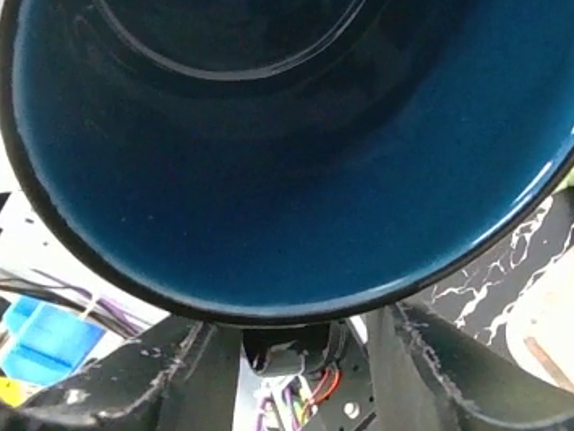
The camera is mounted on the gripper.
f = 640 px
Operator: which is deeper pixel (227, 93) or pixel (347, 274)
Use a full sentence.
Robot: Measured from the camera, the farther of pixel (227, 93) and pixel (347, 274) is pixel (227, 93).
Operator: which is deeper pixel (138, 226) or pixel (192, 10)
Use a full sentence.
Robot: Measured from the camera, the farther of pixel (138, 226) and pixel (192, 10) is pixel (192, 10).
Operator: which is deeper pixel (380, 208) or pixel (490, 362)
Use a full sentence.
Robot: Measured from the camera, the farther of pixel (380, 208) and pixel (490, 362) is pixel (380, 208).
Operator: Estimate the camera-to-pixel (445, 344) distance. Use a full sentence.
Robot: Pixel (445, 344) sits 9.3 cm from the camera.
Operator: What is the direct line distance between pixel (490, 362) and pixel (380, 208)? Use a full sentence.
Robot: distance from pixel (490, 362) to pixel (380, 208) is roughly 3.6 cm
